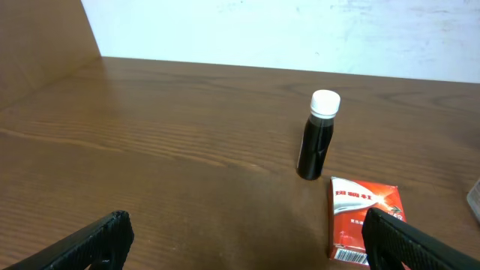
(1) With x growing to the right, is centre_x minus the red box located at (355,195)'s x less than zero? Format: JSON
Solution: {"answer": "yes"}
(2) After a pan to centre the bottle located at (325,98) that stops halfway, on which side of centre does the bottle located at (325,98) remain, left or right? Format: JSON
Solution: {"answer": "right"}
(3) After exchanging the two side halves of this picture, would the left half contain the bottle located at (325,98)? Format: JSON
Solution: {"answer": "yes"}
